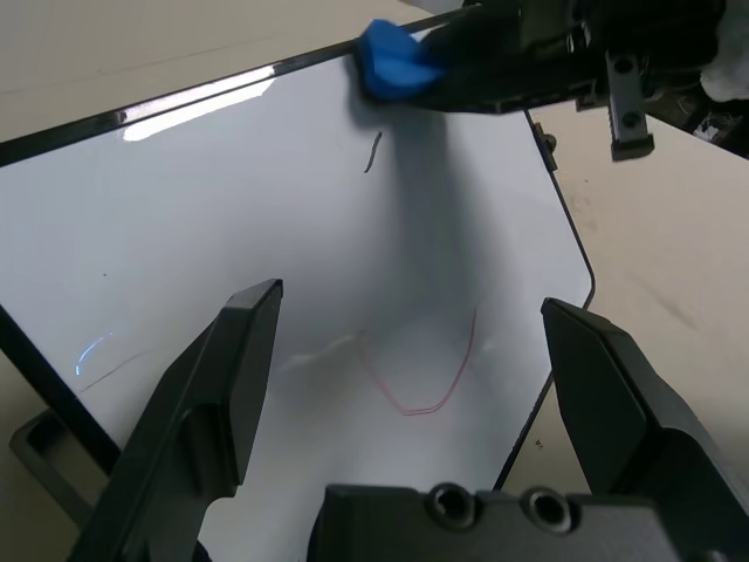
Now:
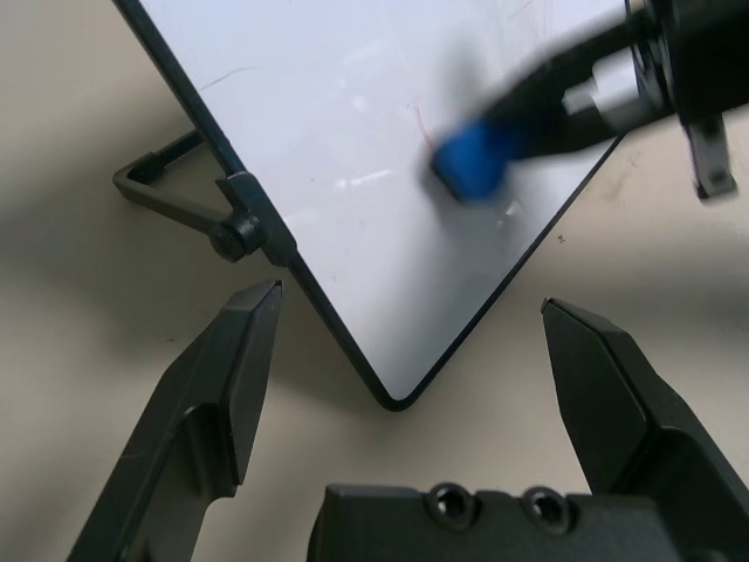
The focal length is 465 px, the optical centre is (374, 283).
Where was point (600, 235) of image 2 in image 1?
hidden
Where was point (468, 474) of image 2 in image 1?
out of view
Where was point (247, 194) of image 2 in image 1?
hidden
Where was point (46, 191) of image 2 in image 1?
out of view
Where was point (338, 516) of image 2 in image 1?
on the gripper
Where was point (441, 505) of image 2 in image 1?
on the gripper
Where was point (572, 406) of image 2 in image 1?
on the gripper
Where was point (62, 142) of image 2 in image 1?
out of view
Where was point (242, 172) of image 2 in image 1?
hidden
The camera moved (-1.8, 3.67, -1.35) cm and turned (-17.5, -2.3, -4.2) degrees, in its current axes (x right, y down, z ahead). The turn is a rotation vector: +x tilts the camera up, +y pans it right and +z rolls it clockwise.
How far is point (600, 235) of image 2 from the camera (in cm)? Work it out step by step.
In image 1: hidden, so can't triangulate
Depth by eye ≈ 26.5 cm
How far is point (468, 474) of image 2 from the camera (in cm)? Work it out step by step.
In image 1: out of view, so can't triangulate
Depth by eye ≈ 19.1 cm
